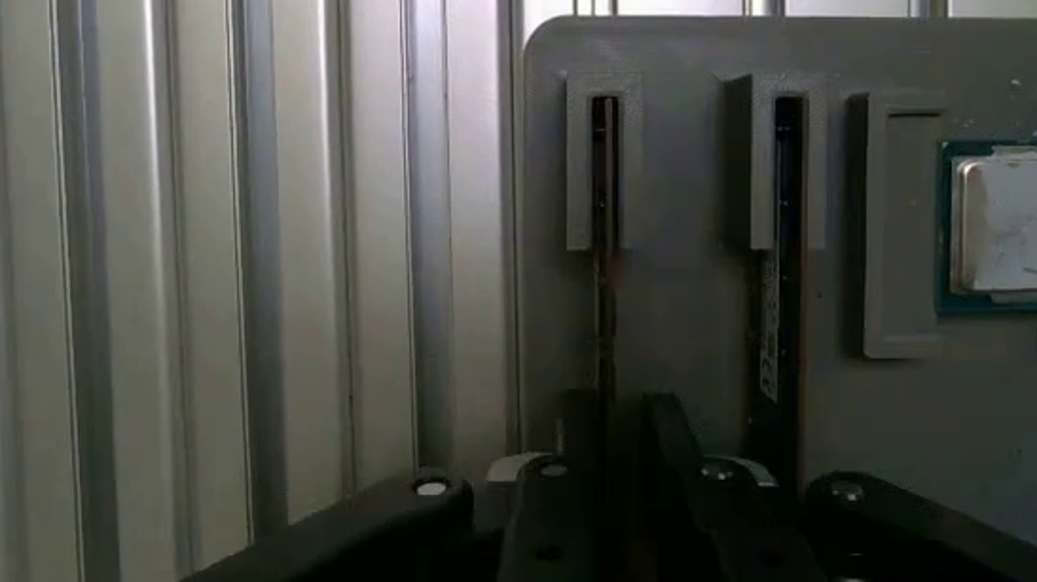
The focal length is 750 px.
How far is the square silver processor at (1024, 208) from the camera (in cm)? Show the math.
Actual span ≈ 3.2 cm
Opposite edges: (1023, 297), (1026, 147)
Apparent span = sqrt((1026 - 1023)^2 + (297 - 147)^2) = 150 px
Depth = focal length * actual span / apparent span = 750 * 3.2 / 150 = 16.0 cm
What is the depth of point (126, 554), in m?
0.176
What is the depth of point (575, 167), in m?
0.151
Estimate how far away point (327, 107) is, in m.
0.173
